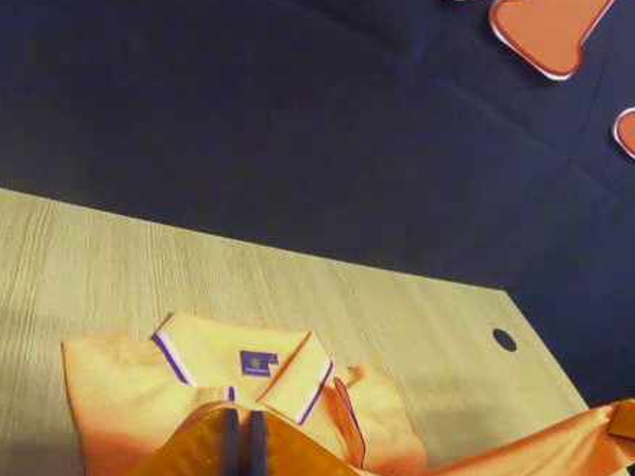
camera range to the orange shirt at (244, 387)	40.1 centimetres
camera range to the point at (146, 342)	38.1 centimetres
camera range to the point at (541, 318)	91.3 centimetres
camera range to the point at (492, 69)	45.3 centimetres
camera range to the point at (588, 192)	66.5 centimetres
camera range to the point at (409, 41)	41.2 centimetres
